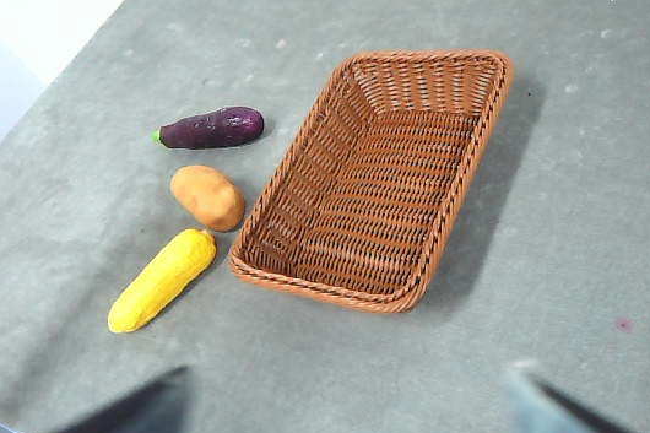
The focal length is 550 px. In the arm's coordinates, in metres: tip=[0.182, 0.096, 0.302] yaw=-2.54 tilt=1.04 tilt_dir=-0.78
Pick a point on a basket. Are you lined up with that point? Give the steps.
Basket: at (347, 227)
Where the gripper would land, going straight down: below the image
Error right in the image: about -0.100 m
Error up in the image: about 0.301 m
Image right, in the arm's axes = (cos(yaw), sin(yaw)) = (cos(-2.54), sin(-2.54)) = (-0.824, -0.566)
Image up, in the arm's axes = (-sin(yaw), cos(yaw)) = (0.566, -0.824)
Move = error right * image right + error up * image up = -0.100 * (-0.824, -0.566) + 0.301 * (0.566, -0.824) = (0.253, -0.191) m
Target = tip + move = (0.182, 0.096) + (0.253, -0.191) = (0.435, -0.095) m
Length of the move = sqrt(0.253^2 + (-0.191)^2) = 0.317 m
Lined up (within 0.02 m)? 0.317 >= 0.02, so no
